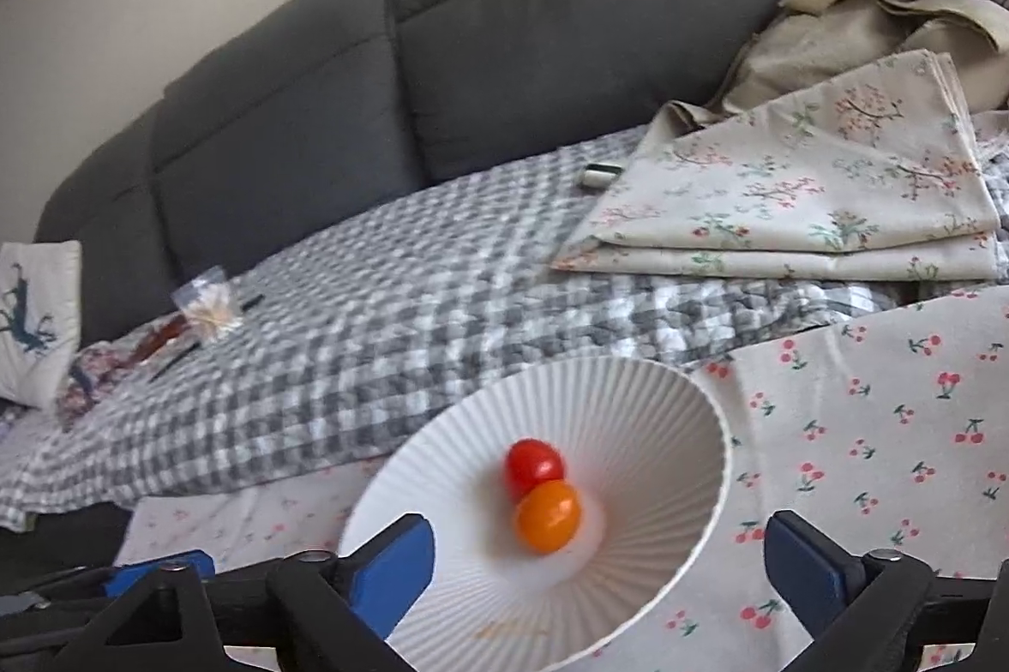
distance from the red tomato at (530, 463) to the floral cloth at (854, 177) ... 0.316 m
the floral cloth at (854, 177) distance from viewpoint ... 0.440 m
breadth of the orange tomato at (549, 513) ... 0.038 m
